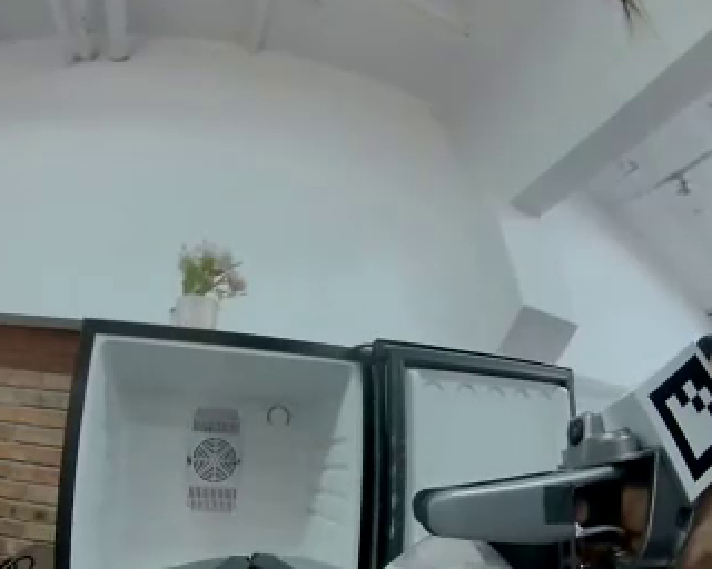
<question>31 centimeters: is point (479, 405) farther than that from the camera?
a: Yes b: No</question>
<answer>a</answer>
<question>Checking: how far is point (130, 161) from point (114, 418)?
a: 49.0 centimeters b: 105.1 centimeters</question>
<answer>b</answer>
<question>Estimate how far point (508, 287) lies from point (479, 405) in the physical scene.
a: 153.6 centimeters b: 95.3 centimeters</question>
<answer>b</answer>
<question>For this image, determine the depth of point (423, 216).
a: 110.2 centimeters b: 226.3 centimeters c: 157.9 centimeters</question>
<answer>c</answer>
